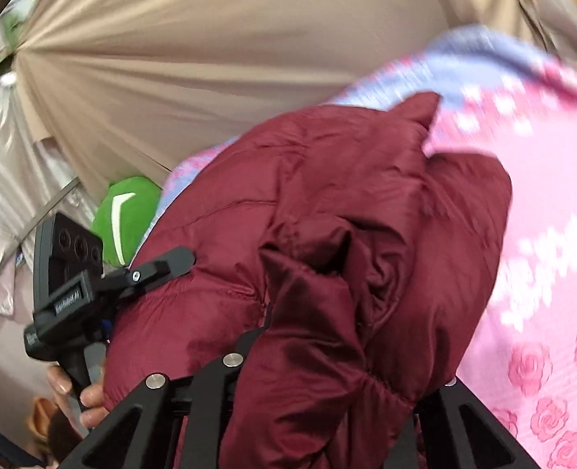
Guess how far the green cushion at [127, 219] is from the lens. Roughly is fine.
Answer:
about 810 mm
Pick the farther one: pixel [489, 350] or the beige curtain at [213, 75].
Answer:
the beige curtain at [213, 75]
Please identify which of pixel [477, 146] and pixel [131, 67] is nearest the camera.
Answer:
pixel [477, 146]
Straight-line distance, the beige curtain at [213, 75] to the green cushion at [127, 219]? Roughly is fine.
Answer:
about 593 mm
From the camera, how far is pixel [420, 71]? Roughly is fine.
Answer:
about 435 mm
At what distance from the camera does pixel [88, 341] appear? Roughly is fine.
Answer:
about 133 mm
